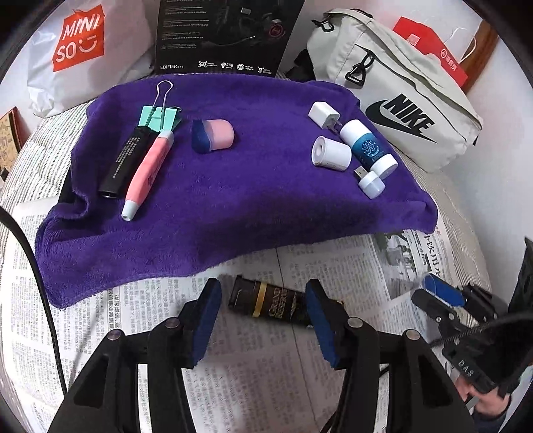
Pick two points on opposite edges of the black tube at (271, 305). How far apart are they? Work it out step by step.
Real span ≈ 2.2 cm
Endpoints: (268, 320), (277, 285)
Span in the image = √((277 - 268)² + (320 - 285)²) = 36 px
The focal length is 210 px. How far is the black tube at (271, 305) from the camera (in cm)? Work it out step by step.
Distance = focal length · real span / span in the image = 210 · 2.2 / 36 = 12.8 cm
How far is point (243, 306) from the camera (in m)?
0.115
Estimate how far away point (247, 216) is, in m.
0.111
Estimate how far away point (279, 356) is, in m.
0.113
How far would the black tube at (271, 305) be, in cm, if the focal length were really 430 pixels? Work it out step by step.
Distance = focal length · real span / span in the image = 430 · 2.2 / 36 = 26.3 cm
